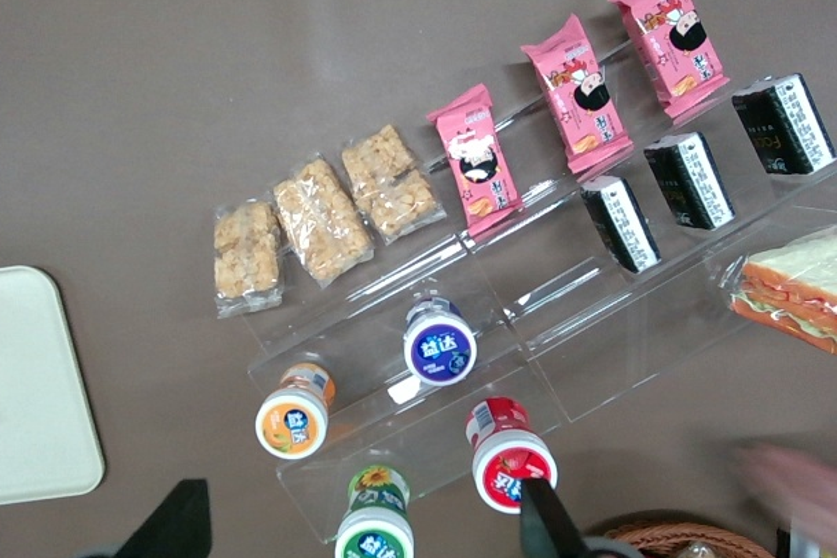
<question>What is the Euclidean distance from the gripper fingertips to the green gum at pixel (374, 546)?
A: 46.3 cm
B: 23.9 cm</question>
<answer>B</answer>
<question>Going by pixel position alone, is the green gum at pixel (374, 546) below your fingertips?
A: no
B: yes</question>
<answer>B</answer>
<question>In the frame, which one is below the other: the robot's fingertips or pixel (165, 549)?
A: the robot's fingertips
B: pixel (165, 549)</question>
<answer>B</answer>
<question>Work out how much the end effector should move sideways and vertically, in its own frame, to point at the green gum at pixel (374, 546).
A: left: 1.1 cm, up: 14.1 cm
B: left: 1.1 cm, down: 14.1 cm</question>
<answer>B</answer>
